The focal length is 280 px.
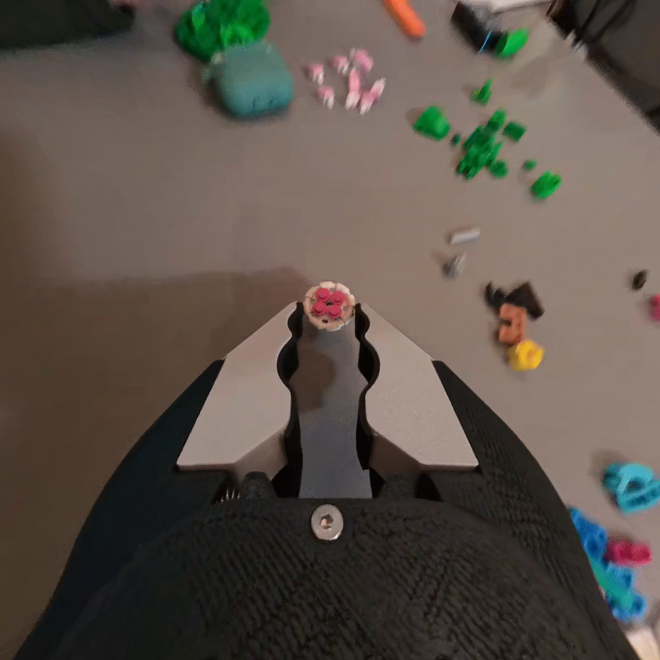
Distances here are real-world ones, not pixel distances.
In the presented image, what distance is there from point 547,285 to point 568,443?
106mm

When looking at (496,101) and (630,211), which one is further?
(496,101)

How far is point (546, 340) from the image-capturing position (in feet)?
0.608

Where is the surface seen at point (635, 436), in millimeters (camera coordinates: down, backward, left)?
(66, -171, -188)

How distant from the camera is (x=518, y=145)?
0.241 metres

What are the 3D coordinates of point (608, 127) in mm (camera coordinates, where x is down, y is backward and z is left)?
(-192, -262, -264)

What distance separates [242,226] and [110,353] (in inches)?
4.29

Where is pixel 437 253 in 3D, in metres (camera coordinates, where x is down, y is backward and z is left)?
(-0.054, -0.197, -0.077)

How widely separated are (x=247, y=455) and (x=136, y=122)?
0.258 meters

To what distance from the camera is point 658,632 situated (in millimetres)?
136

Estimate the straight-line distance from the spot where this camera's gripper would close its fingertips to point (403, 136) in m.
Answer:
0.176

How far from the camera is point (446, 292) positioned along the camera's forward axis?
0.188m

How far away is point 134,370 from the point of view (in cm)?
15.1

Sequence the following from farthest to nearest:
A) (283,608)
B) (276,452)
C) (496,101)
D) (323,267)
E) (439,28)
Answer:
(439,28) > (496,101) > (323,267) > (276,452) > (283,608)

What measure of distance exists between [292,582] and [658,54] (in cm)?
58.1

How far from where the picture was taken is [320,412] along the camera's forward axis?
15.5cm

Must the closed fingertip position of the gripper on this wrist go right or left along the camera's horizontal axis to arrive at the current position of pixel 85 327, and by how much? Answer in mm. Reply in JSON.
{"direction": "left", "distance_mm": 136}

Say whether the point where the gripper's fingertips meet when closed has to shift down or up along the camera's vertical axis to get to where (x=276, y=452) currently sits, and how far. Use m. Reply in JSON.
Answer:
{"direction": "down", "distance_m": 0.044}

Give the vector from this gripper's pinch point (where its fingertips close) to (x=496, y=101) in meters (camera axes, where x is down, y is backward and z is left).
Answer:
(-0.198, -0.103, -0.155)

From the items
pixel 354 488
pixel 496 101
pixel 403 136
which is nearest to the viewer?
pixel 354 488

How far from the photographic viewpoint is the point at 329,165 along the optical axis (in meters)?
0.211

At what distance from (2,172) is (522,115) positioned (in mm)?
406

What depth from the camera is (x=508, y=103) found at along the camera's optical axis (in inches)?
10.14

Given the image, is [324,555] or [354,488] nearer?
[324,555]

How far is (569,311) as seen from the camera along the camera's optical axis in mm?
194

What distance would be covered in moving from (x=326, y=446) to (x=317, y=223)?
14.5 centimetres
